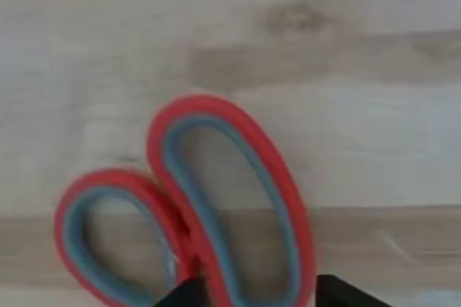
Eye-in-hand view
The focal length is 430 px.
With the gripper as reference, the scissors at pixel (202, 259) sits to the left.
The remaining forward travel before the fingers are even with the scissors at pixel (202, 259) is 1.9 cm.
